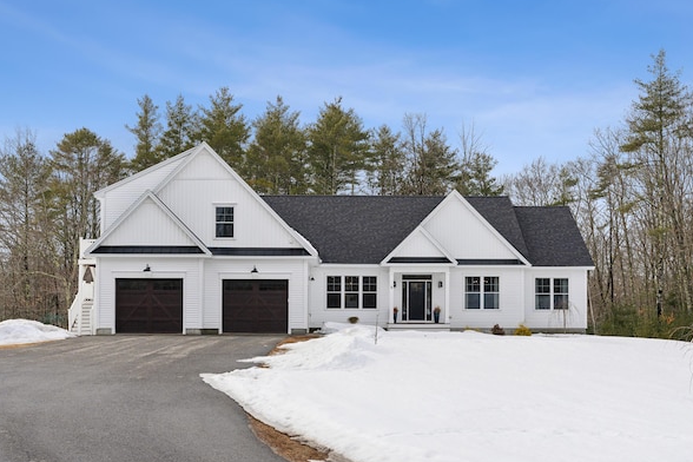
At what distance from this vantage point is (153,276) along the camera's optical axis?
2483cm

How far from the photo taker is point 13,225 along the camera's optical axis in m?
38.4

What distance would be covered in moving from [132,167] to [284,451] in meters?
39.4

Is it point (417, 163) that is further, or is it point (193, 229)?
point (417, 163)

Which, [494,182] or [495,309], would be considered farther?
[494,182]

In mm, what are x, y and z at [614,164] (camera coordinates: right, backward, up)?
(17276, -41881, 4291)

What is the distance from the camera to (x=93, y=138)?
138 feet

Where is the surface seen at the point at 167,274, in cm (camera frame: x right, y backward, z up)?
(-685, -2489, -165)

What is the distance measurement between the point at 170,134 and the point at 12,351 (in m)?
29.4

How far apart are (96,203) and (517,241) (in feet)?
92.8

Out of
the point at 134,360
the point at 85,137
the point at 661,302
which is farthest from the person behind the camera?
the point at 85,137

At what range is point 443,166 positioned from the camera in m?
45.2

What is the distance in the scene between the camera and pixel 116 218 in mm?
27692

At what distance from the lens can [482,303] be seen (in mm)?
27492

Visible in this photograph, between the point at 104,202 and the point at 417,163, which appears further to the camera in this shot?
the point at 417,163

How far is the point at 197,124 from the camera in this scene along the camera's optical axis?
4541cm

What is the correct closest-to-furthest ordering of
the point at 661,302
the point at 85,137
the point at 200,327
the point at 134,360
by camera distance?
the point at 134,360 → the point at 200,327 → the point at 661,302 → the point at 85,137

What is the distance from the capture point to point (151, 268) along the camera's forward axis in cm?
2477

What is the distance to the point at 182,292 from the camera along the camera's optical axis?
24950 millimetres

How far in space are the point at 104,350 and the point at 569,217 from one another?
21958 millimetres

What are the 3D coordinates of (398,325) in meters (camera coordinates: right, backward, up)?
(2.16, -26.72, -3.91)

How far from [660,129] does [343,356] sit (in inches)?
1046

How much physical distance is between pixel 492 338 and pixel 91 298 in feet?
52.4
